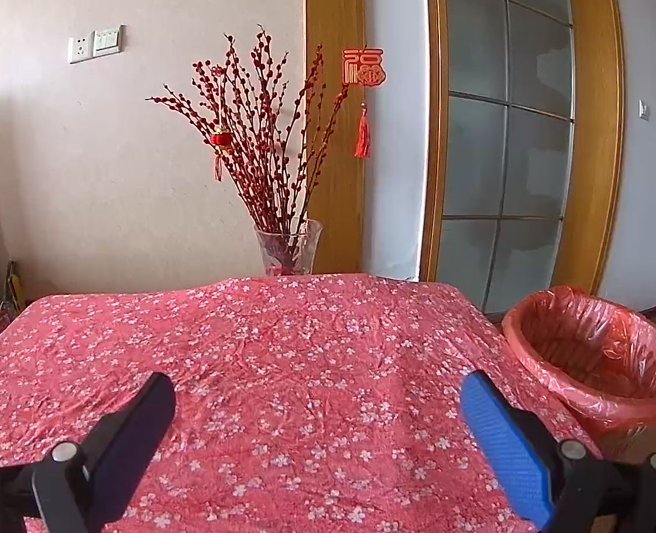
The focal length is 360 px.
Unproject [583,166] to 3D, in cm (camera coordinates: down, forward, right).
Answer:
(-48.4, 134.5, 120.9)

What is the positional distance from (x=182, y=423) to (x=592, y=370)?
1.971 ft

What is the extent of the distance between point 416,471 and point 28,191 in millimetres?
1200

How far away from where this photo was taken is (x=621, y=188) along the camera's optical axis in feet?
3.973

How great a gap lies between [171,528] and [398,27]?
3.705 ft

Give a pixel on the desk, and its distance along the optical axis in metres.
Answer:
[264, 394], 0.313 metres

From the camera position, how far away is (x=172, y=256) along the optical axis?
0.977 metres

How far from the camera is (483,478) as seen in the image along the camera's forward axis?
221 mm

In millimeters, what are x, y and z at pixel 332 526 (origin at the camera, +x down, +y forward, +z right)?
(169, 190, 4)

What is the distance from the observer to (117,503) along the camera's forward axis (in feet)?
0.200

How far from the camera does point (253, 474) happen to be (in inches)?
9.00

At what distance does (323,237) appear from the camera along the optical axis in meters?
1.019

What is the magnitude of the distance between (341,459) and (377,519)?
60 mm

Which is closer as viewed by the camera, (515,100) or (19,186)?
(19,186)

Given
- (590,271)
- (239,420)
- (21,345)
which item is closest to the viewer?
(239,420)

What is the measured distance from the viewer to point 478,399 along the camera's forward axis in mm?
100

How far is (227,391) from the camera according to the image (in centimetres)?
31.3

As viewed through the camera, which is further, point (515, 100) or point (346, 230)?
point (515, 100)
